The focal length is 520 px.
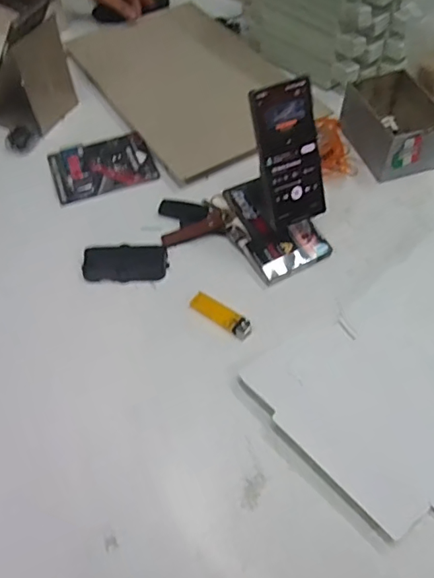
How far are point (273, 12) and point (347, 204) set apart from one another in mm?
388

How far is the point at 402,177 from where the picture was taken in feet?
2.498

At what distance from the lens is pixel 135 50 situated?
0.986m

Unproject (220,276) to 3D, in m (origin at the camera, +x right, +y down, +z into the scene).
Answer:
(0.005, -0.016, 0.667)

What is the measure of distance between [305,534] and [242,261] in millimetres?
324

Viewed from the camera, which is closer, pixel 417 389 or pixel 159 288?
pixel 417 389

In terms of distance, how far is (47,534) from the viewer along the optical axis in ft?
1.611

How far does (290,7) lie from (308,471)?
2.364 feet

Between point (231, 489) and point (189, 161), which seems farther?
point (189, 161)

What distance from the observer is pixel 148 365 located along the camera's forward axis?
589 millimetres

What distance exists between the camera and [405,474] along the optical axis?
0.519m

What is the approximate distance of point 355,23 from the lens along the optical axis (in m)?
0.782

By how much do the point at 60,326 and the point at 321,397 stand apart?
0.317 meters

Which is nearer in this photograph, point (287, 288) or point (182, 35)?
point (287, 288)

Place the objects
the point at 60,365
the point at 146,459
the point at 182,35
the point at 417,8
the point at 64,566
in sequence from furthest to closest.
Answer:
the point at 182,35 > the point at 417,8 > the point at 60,365 > the point at 146,459 > the point at 64,566

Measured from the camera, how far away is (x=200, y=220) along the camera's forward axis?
28.47 inches

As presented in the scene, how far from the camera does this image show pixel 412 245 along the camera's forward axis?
0.695 m

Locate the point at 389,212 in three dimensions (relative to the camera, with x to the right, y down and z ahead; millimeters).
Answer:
(241, -108, 732)

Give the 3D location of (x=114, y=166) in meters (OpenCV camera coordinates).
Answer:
(-0.156, -0.187, 0.782)

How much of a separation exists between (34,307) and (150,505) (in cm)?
28.6

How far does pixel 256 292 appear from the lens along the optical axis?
0.654 m

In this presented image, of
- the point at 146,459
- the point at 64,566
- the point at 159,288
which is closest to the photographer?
the point at 64,566

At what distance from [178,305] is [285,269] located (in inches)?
5.67
